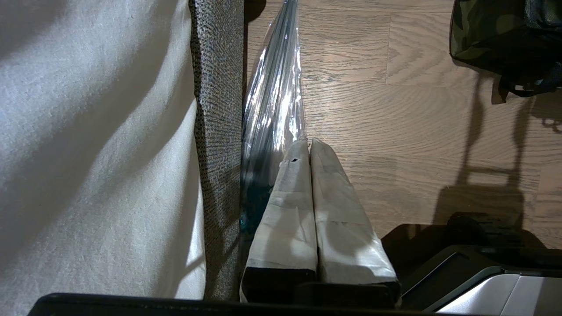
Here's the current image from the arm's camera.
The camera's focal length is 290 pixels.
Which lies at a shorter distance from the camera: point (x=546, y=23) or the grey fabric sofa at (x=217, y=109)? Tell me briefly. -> The grey fabric sofa at (x=217, y=109) is in front.
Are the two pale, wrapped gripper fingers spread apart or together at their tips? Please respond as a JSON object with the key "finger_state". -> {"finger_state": "together"}
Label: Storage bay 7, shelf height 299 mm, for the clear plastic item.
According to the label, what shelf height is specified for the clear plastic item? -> The specified shelf height is 299 mm.
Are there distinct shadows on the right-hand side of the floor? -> Yes, distinct dark shadows.
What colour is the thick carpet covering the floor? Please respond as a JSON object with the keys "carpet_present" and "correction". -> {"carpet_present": false, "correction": "The floor is not carpeted; it has a light brown wood-grain surface."}
